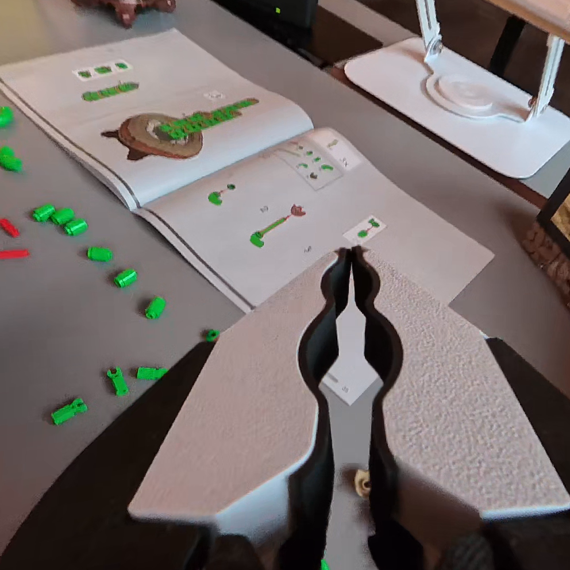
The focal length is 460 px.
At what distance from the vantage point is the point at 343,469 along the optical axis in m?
0.23

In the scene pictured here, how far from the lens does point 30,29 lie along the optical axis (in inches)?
18.11

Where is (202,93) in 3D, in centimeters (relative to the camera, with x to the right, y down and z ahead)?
(-6.5, -16.6, 42.4)

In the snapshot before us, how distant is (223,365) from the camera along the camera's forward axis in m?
0.09

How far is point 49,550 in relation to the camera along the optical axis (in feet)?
0.21

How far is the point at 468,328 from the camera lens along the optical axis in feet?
0.31

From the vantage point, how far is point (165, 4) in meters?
0.50

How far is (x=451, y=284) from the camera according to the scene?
31.2 cm

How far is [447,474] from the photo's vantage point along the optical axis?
6.6cm

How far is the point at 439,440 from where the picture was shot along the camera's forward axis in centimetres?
7.1
